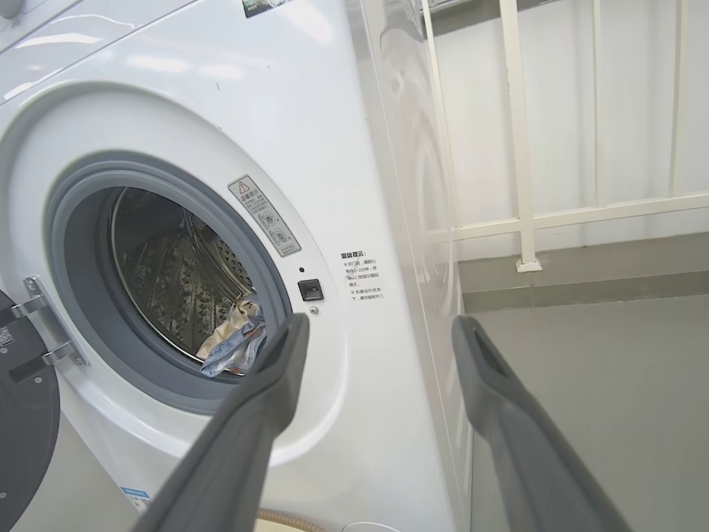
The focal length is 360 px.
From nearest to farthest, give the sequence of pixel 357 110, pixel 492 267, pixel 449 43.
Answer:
1. pixel 357 110
2. pixel 449 43
3. pixel 492 267

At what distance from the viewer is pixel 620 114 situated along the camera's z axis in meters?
0.86

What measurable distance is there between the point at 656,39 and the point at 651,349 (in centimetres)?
72.4

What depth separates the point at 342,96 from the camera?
0.26 meters

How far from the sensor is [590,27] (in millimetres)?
822

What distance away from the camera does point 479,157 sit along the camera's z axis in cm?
99.1

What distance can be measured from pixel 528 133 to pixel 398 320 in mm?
863

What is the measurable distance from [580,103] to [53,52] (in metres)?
1.04

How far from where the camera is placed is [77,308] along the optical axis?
17.73 inches

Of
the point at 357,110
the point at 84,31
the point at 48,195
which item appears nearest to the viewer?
the point at 357,110

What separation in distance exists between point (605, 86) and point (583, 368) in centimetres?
68.8

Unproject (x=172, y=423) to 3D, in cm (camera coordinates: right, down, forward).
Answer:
(-24.5, 21.3, 49.5)

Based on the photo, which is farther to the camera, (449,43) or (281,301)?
(449,43)

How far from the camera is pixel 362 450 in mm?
383

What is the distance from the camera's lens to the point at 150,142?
32.6 centimetres

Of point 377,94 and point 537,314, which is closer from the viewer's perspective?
point 377,94

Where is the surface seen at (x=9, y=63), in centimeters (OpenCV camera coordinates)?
(-32.1, -18.8, 32.9)

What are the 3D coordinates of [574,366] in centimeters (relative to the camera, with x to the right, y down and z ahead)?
(48.3, 22.0, 76.6)

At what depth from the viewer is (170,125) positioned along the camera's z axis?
0.31 meters

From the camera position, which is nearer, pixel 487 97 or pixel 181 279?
pixel 181 279

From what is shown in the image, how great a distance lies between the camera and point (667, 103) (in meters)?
0.83

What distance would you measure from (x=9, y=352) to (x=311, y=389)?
0.37 metres

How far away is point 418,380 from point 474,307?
74.4cm
